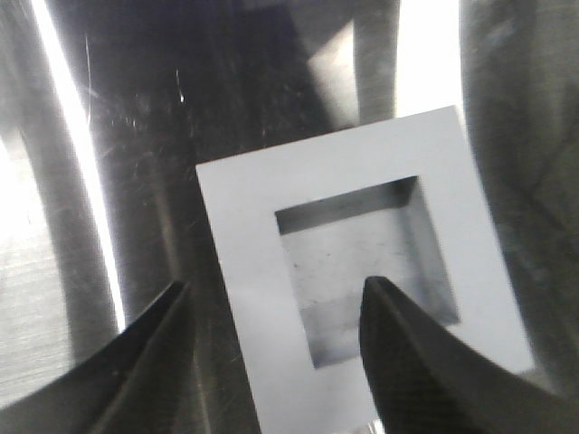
* **depth reading for the point at (71, 191):** 20.9 centimetres
* **d(the point at (223, 130), the point at (71, 191)):** 7.6 centimetres
* **depth of the point at (172, 172):** 21.7 centimetres
* **lens-to-point at (100, 107) distance:** 21.6 centimetres
* **the point at (190, 85) camera range:** 22.2 centimetres
